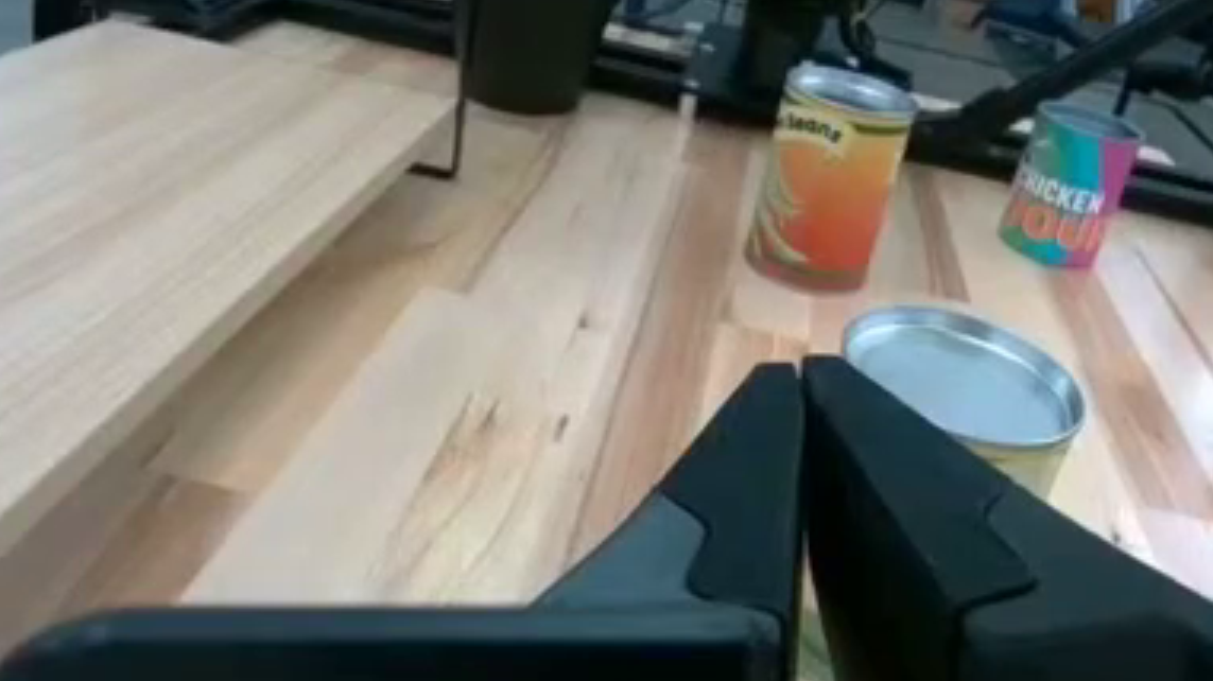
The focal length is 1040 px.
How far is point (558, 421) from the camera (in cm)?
38.9
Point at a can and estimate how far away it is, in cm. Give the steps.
Pixel: (842, 119)
Endpoints: (804, 284), (856, 74)
Apparent size = √((856 − 804)² + (284 − 74)²) = 216 px
True size ≈ 10.9 cm
Depth = focal length × true size ÷ apparent size = 1040 × 10.9 ÷ 216 = 52.5 cm
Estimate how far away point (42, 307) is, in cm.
31.2
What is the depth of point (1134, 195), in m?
0.768
